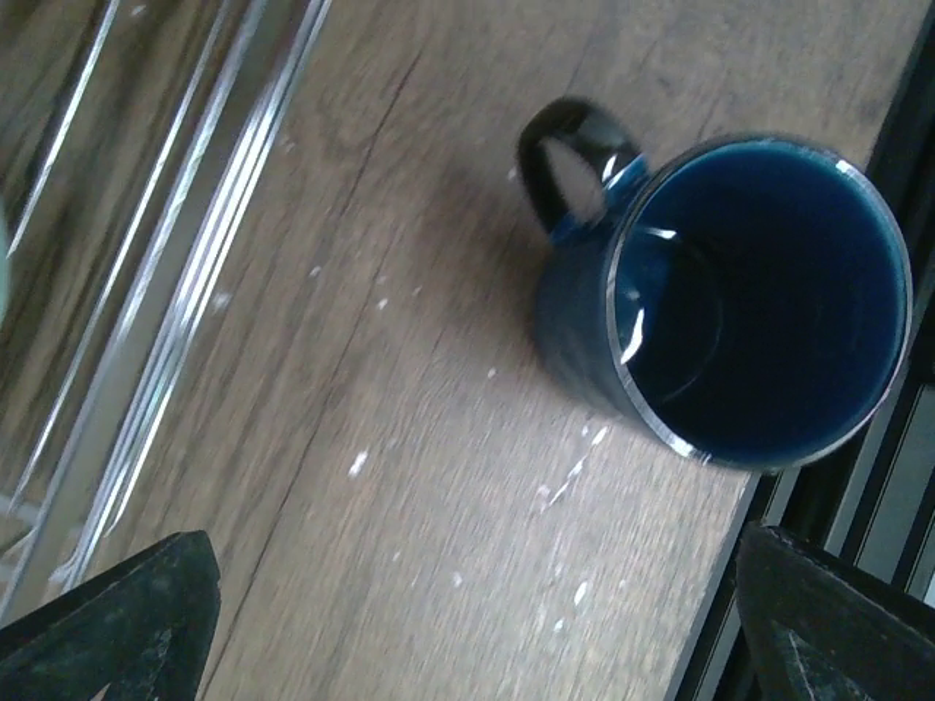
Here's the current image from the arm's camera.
Question: Gripper's trailing side when heading for the dark blue mug, camera view: left or right?
Answer: left

Question: Which of the gripper's sides, right or left, faces the dark blue mug from the wrist camera's view?
Answer: right

